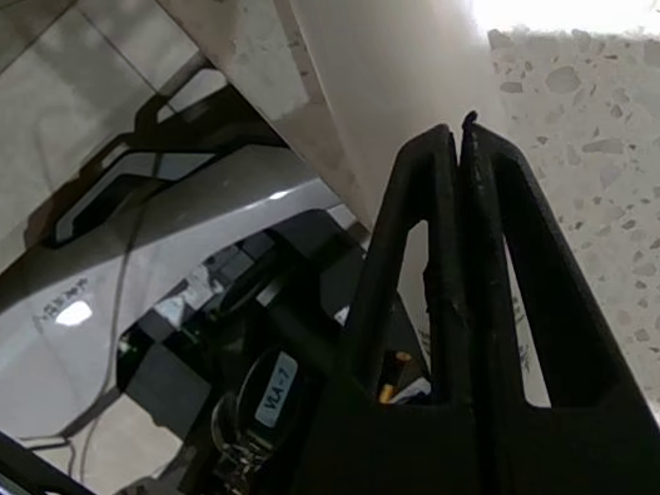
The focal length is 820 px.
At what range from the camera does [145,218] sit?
35.09 inches

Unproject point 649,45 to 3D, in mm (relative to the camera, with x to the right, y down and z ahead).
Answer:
(60, -38, 147)

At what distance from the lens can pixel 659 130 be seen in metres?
0.154

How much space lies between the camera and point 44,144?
112.2 cm

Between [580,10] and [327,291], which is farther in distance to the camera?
[327,291]

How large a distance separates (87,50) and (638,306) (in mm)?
1004

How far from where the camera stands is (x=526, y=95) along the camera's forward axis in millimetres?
154

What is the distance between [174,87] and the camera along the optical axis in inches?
42.41

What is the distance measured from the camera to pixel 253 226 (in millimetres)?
867

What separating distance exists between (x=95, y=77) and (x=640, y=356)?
1006 mm

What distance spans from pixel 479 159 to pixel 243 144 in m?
0.758

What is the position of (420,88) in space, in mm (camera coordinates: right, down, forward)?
(17, -29, 147)

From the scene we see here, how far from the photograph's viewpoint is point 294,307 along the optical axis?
942mm

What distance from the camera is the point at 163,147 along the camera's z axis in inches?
36.35

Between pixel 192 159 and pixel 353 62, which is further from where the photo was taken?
pixel 192 159

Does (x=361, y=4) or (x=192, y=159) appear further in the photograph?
(x=192, y=159)

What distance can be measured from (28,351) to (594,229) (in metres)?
0.894

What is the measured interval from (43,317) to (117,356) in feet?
0.310

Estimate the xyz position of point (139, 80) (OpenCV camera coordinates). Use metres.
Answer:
(-0.248, -0.220, 1.077)

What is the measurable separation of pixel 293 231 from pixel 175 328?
19.9cm

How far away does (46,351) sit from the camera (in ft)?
3.140
